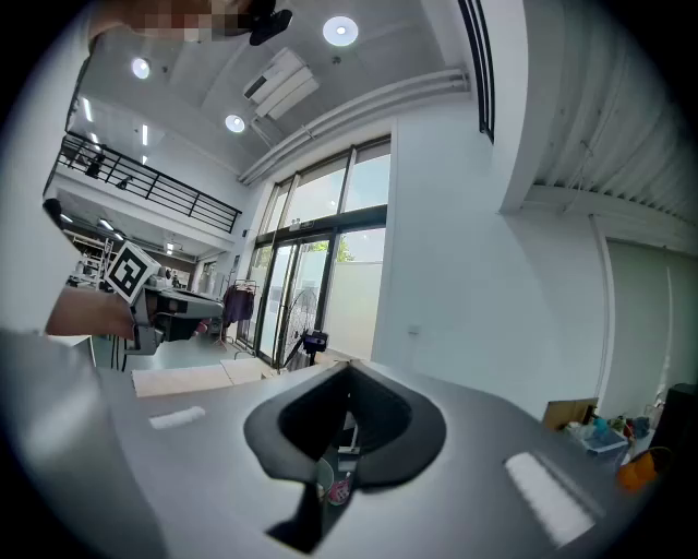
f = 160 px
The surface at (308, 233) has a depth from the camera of 2.64 m.
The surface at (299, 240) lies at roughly 2.75 m from the camera.
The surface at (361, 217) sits 2.10 m from the camera.
